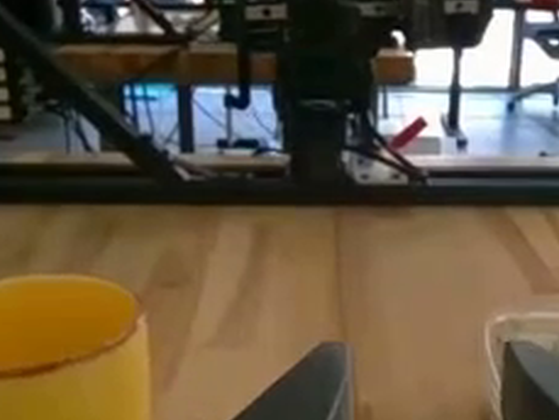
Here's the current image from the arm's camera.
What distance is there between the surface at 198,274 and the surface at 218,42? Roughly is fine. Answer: 129 cm.
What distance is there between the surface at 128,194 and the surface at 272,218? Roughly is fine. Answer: 14 cm.
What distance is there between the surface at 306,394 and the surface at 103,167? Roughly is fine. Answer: 76 cm.
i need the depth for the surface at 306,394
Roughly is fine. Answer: 9 cm.
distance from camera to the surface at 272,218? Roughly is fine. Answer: 73 cm.
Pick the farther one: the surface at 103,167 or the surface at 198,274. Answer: The surface at 103,167.
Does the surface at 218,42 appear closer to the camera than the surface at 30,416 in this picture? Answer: Nope.
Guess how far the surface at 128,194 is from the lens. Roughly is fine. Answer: 77 cm.
